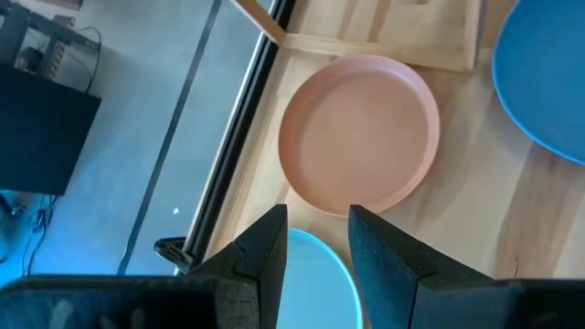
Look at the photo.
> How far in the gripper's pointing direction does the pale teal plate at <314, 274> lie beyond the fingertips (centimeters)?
18.2
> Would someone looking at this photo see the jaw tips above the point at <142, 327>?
yes
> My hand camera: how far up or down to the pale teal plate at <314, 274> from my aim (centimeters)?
down 17.8
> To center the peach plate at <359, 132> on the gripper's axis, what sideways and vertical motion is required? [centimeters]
right 6.5 / down 2.5
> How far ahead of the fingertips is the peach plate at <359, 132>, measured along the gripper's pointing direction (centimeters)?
24.4
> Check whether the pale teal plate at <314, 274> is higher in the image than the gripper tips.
no
